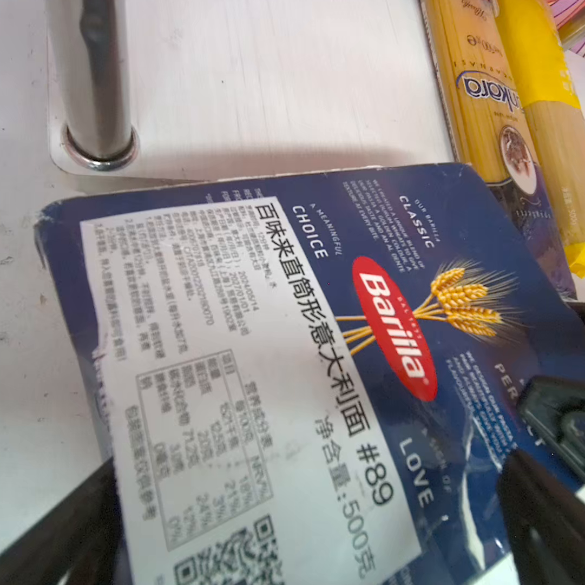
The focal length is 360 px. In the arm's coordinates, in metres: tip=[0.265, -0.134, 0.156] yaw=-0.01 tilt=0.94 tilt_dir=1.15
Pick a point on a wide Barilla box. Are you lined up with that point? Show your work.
Wide Barilla box: at (314, 327)
Spot straight below the gripper: (309, 473)
Offset right in the image ≈ 0.006 m
Offset up in the image ≈ 0.039 m
Image right, in the arm's axes = (cos(yaw), sin(yaw)) = (cos(-0.01), sin(-0.01)) = (1.000, -0.010)
Image up, in the arm's axes = (-sin(yaw), cos(yaw)) = (0.010, 1.000)
Move = offset right × image right + offset up × image up = 0.006 × (1.000, -0.010) + 0.039 × (0.010, 1.000) = (0.006, 0.039) m
Target = tip + move = (0.265, -0.134) + (0.006, 0.039) = (0.271, -0.095) m
Distance to move = √(0.006² + 0.039²) = 0.039 m
Lined up (within 0.02 m)? 0.039 ≥ 0.02, so no
